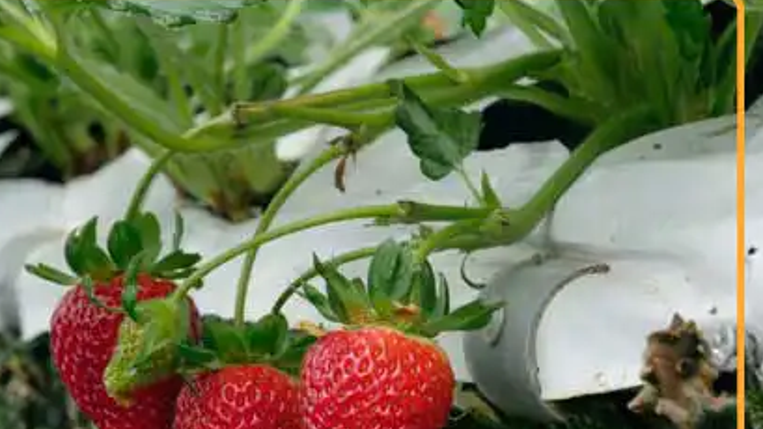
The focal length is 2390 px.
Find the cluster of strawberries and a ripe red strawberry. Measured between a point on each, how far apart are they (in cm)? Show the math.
Cluster of strawberries: at (258, 383), depth ~ 50.1 cm
Ripe red strawberry: at (375, 383), depth ~ 47.5 cm
Gap across the image ~ 2.3 cm
Depth gap = 50.1 - 47.5 = 2.6 cm
Distance = sqrt(gap across the image**2 + depth gap**2) = sqrt(2.3**2 + 2.6**2) = 3.5 cm
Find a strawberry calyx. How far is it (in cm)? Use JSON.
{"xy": [396, 295], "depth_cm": 48.4}
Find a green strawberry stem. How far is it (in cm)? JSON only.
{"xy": [495, 221], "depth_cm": 51.8}
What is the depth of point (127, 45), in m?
0.70
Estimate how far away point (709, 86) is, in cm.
54.9
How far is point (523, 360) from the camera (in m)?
0.50
